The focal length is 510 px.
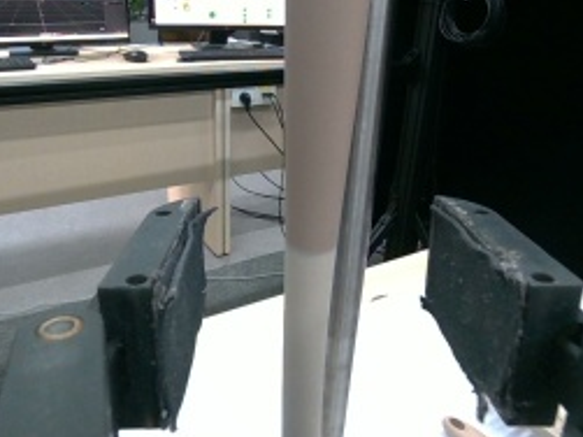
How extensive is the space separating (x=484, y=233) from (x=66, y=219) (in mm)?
2458

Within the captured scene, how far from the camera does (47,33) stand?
1717mm

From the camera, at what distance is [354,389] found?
468mm

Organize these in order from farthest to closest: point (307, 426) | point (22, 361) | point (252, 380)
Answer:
point (252, 380)
point (307, 426)
point (22, 361)

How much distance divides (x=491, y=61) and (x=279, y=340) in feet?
3.908

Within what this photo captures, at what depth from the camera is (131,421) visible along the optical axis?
79mm

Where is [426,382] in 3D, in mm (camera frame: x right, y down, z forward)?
(126, 154, 483)

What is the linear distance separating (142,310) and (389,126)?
1.614m

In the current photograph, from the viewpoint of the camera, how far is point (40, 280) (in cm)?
183.7

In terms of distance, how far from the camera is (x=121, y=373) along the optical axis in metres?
0.075

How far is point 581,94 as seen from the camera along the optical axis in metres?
1.233

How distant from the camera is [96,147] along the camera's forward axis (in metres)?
1.592

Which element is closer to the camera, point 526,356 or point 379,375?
point 526,356

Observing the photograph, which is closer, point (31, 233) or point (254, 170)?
point (254, 170)

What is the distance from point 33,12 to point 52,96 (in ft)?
2.933

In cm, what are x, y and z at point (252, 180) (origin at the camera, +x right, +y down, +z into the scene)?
(-19.8, -19.1, 250.3)

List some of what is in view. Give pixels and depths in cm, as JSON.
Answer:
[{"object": "pole", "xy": [363, 154], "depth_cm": 18.6}]

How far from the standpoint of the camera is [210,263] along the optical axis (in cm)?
197.3
